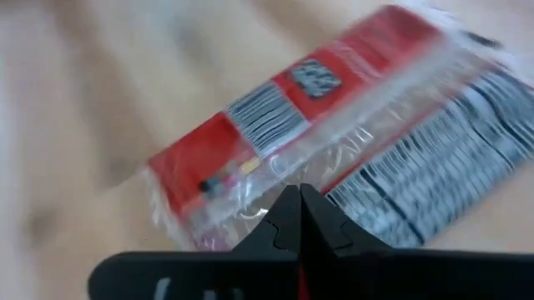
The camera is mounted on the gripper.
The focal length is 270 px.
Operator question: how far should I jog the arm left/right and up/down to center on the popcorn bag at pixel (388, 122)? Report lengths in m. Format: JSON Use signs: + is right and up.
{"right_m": 0.042, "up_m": 0.025}
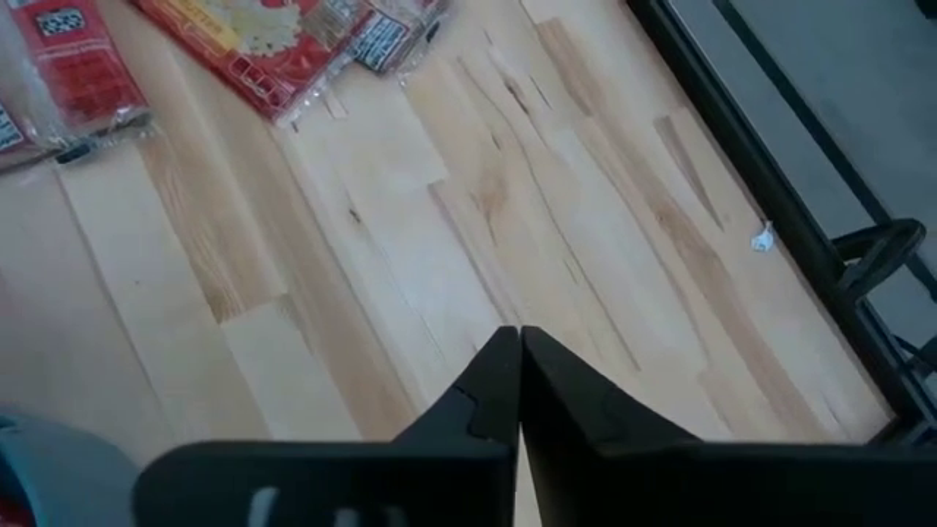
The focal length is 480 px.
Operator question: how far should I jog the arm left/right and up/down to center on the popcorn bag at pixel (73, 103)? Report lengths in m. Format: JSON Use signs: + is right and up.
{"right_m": -0.252, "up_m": 0.047}
